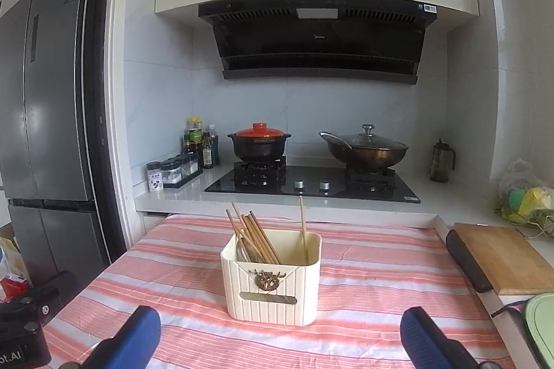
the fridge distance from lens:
94.2 cm
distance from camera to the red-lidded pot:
107.2 cm
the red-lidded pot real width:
20.4 cm
